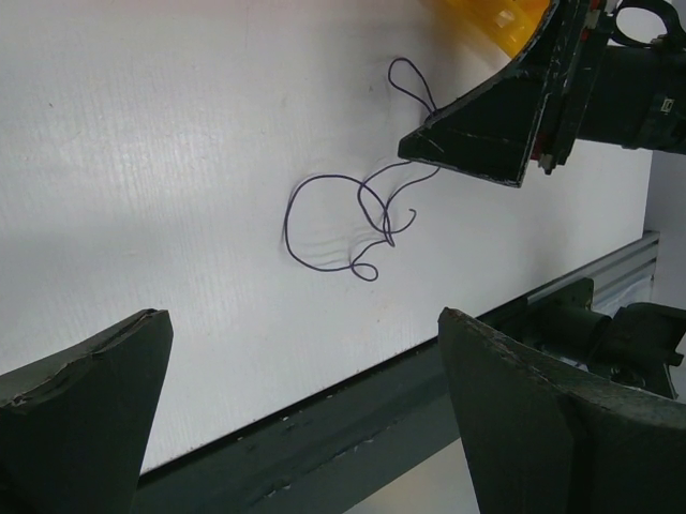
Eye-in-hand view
**Would the point at (401, 64) be more than 88cm from the camera in this shot? Yes or no?**
No

**What is the depth value of the point at (289, 339)?**
35.7cm

**Order the point at (91, 187) and the point at (269, 62) by distance to the camera: which is closest?**
The point at (91, 187)

